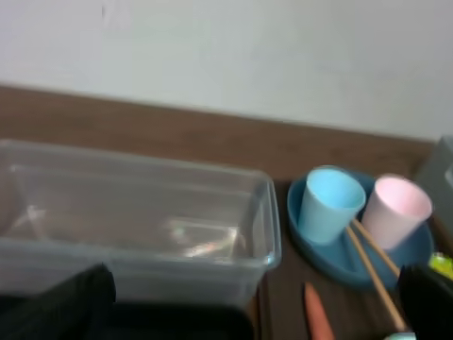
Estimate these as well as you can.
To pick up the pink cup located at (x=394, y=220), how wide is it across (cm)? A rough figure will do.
Best guess: 9 centimetres.

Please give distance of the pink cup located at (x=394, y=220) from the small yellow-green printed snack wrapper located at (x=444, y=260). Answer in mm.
119 millimetres

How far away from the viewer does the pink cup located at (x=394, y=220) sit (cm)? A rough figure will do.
38 centimetres, roughly.

